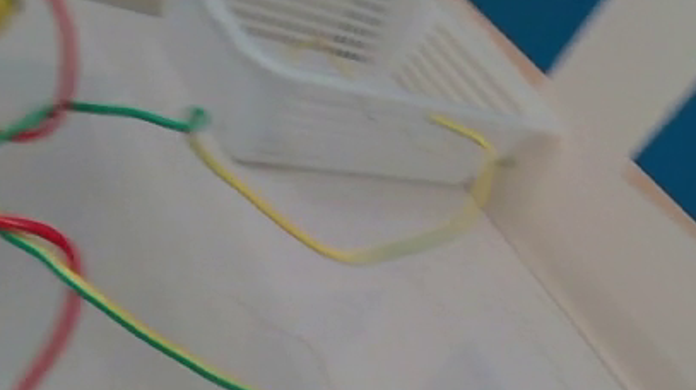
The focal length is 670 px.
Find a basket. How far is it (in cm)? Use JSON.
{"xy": [370, 65], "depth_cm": 77.5}
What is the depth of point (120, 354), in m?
0.350
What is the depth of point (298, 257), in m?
0.481
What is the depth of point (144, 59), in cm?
57.5
